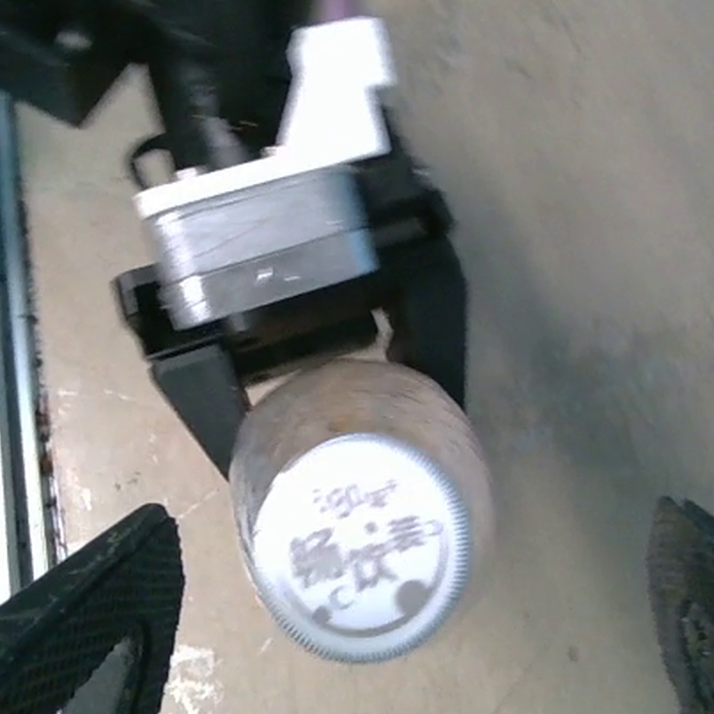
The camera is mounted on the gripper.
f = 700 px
1. What depth does the camera see the white printed cap near (360, 550) at?
About 0.090 m
